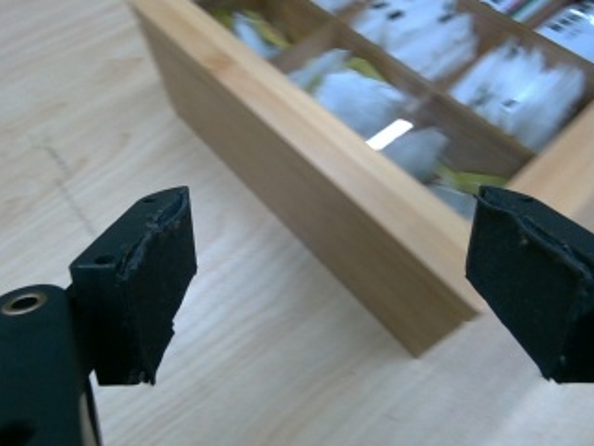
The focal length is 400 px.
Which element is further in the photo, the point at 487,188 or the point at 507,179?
the point at 507,179

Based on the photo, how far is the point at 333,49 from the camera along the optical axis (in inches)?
8.55

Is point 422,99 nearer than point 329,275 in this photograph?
Yes

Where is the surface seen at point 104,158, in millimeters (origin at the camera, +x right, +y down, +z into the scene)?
(-128, -43, 269)

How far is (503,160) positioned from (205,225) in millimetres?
165

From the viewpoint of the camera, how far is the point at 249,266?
230 mm

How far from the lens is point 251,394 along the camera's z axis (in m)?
0.198

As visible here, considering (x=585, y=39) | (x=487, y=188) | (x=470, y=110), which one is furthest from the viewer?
(x=585, y=39)

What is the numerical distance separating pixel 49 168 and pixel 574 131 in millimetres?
299

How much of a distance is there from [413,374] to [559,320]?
0.458ft

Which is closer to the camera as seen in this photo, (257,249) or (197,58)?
(197,58)

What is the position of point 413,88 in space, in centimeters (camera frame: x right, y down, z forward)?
(5.7, -6.7, 19.7)

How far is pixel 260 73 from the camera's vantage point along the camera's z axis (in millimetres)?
184

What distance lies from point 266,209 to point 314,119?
0.089 meters

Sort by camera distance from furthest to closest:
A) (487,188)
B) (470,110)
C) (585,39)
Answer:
1. (585,39)
2. (470,110)
3. (487,188)

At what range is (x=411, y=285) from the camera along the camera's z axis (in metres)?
0.158

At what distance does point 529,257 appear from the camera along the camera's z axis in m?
0.080

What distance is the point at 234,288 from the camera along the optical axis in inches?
8.82

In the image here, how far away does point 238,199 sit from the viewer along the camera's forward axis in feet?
0.823

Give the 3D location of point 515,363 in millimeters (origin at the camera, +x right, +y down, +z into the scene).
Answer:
(110, 71, 200)

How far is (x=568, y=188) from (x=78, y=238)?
254 mm

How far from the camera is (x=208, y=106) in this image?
21.9 centimetres

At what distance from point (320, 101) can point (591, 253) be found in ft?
0.503
